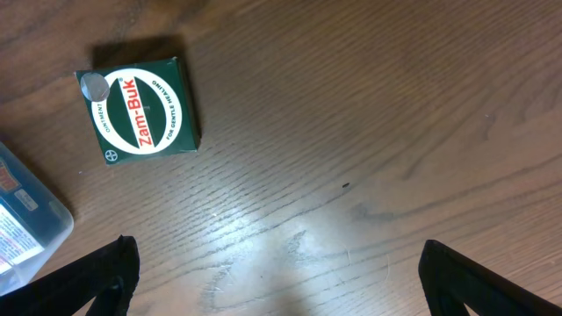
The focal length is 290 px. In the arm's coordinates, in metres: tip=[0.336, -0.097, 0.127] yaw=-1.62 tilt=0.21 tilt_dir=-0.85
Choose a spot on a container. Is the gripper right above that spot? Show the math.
Container: pixel (36, 218)
Where the gripper would land: (253, 151)
Error right in the picture ~ -0.157 m
Error up in the picture ~ -0.039 m
Picture right, in the arm's axes = (cos(yaw), sin(yaw)) = (cos(-1.62), sin(-1.62)) = (-0.049, -0.999)
Picture up, in the arm's axes = (-sin(yaw), cos(yaw)) = (0.999, -0.049)
Move = error right * picture right + error up * picture up = -0.157 * (-0.049, -0.999) + (-0.039) * (0.999, -0.049) = (-0.031, 0.159) m
New position = tip + move = (0.336, -0.097) + (-0.031, 0.159) = (0.305, 0.062) m
Length of the move = sqrt((-0.031)**2 + 0.159**2) = 0.162 m
Lined up (within 0.02 m)? 0.162 >= 0.02, so no
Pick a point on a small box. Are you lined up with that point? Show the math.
Small box: pixel (143, 118)
Where the gripper would land: (253, 151)
Error right in the picture ~ -0.072 m
Error up in the picture ~ 0.033 m
Picture right, in the arm's axes = (cos(yaw), sin(yaw)) = (cos(-1.62), sin(-1.62)) = (-0.049, -0.999)
Picture up, in the arm's axes = (-sin(yaw), cos(yaw)) = (0.999, -0.049)
Move = error right * picture right + error up * picture up = -0.072 * (-0.049, -0.999) + 0.033 * (0.999, -0.049) = (0.036, 0.070) m
New position = tip + move = (0.336, -0.097) + (0.036, 0.070) = (0.372, -0.027) m
Length of the move = sqrt(0.036**2 + 0.070**2) = 0.079 m
Lined up (within 0.02 m)? 0.079 >= 0.02, so no
